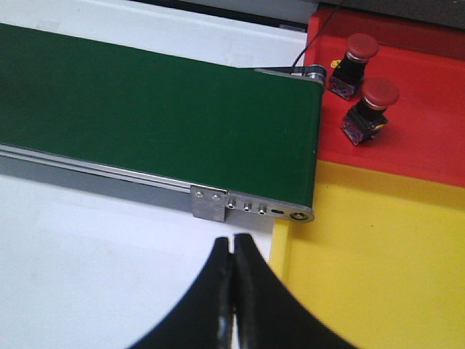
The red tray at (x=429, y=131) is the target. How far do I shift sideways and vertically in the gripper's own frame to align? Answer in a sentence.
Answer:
Aligning the claw with the red tray at (x=429, y=131) in the tool frame takes 243mm to the right and 46mm down.
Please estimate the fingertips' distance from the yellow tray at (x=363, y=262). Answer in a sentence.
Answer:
The separation between the fingertips and the yellow tray at (x=363, y=262) measures 284mm.
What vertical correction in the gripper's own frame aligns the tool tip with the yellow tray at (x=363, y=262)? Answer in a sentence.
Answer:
The gripper's vertical error to the yellow tray at (x=363, y=262), expressed in its own frame, is 146mm down.
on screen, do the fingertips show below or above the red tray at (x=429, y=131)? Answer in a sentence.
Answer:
The fingertips appear below the red tray at (x=429, y=131) in the frame.
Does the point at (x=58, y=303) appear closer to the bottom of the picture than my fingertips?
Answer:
Yes.
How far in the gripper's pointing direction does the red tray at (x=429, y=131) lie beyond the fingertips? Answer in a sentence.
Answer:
In the gripper's forward direction, the gap from the tips to the red tray at (x=429, y=131) measures 341mm.
